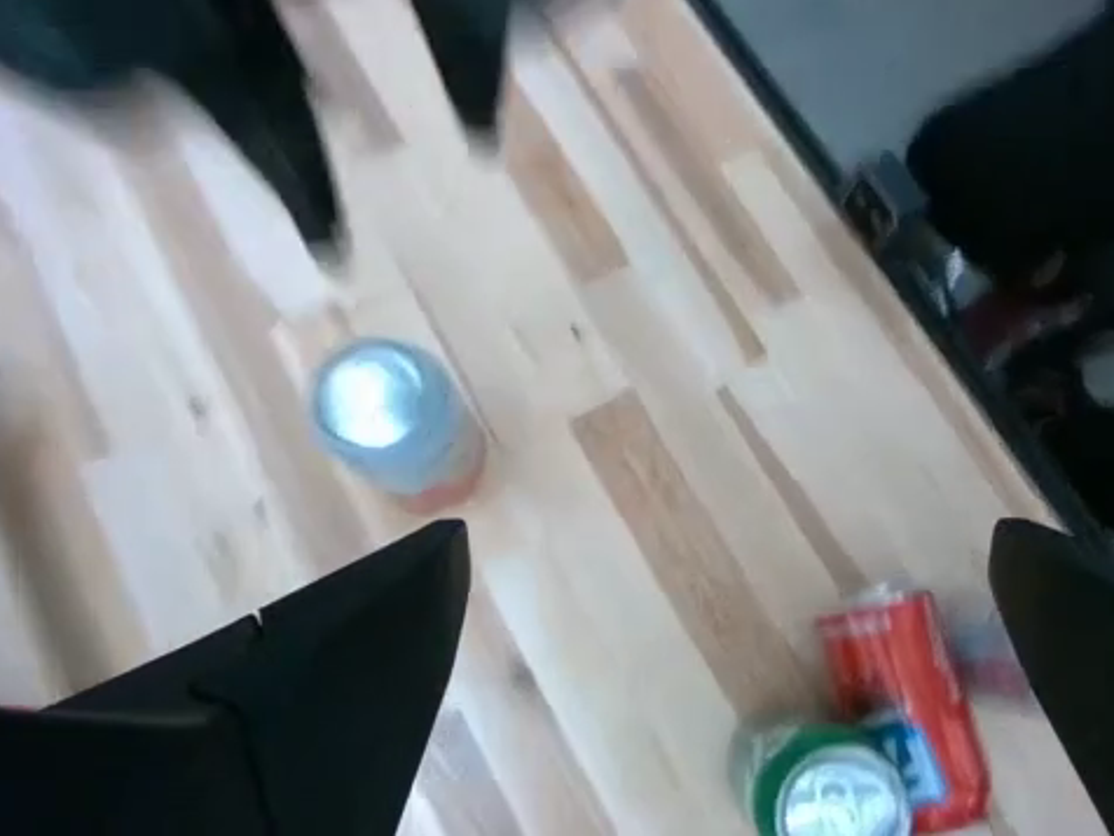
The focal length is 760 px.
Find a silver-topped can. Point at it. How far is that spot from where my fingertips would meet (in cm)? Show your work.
Where the fingertips would meet: at (732, 555), depth ≈ 11.0 cm
Silver-topped can: at (392, 415), depth ≈ 34.3 cm
Forward = object depth - fingertip depth = 34.3 - 11.0 = 23.3 cm
Right of the fingertips ≈ -13.3 cm
Down from the fingertips ≈ -2.2 cm
Total distance = √(forward² + right² + down²) = √(23.3² + (-13.3)² + (-2.2)²) = 26.9 cm
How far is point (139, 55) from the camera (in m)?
0.154
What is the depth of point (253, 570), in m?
0.429
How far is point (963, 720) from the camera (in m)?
0.379
